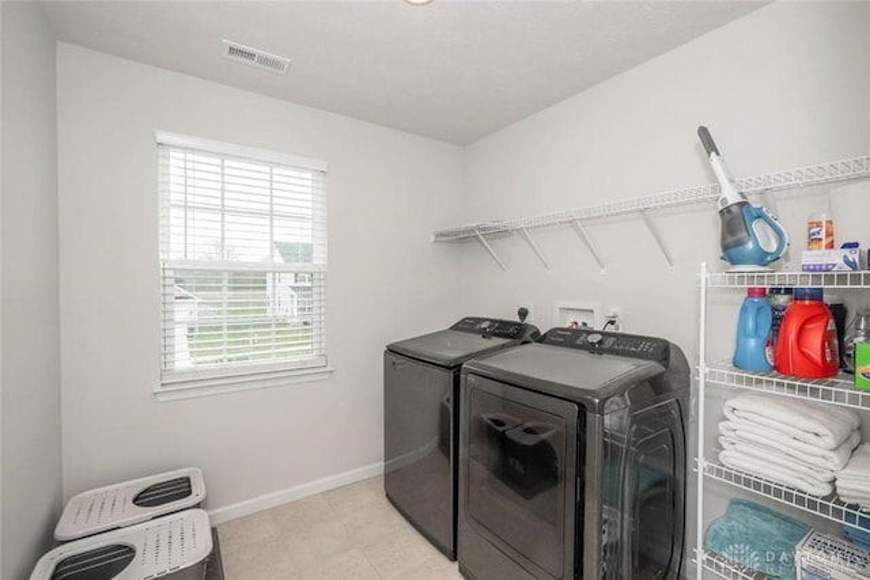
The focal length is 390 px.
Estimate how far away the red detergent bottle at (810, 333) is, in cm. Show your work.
Opposite edges: (806, 287), (806, 379)
Actual span ≈ 29.0 cm
Span in the image = 379 - 287 = 92 px
Depth = focal length × actual span / span in the image = 390 × 29.0 / 92 = 122.9 cm
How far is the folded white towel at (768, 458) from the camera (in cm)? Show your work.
Opposite edges: (718, 437), (833, 479)
Actual span ≈ 40.8 cm
Span in the image = √((833 - 718)² + (479 - 437)²) = 122 px
Depth = focal length × actual span / span in the image = 390 × 40.8 / 122 = 130.4 cm
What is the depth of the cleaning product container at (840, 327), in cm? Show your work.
Opposite edges: (826, 294), (844, 368)
Actual span ≈ 25.8 cm
Span in the image = √((844 - 826)² + (368 - 294)²) = 76 px
Depth = focal length × actual span / span in the image = 390 × 25.8 / 76 = 132.4 cm
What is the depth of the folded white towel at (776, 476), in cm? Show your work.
Opposite edges: (718, 456), (831, 492)
Actual span ≈ 39.4 cm
Span in the image = √((831 - 718)² + (492 - 456)²) = 119 px
Depth = focal length × actual span / span in the image = 390 × 39.4 / 119 = 129.1 cm
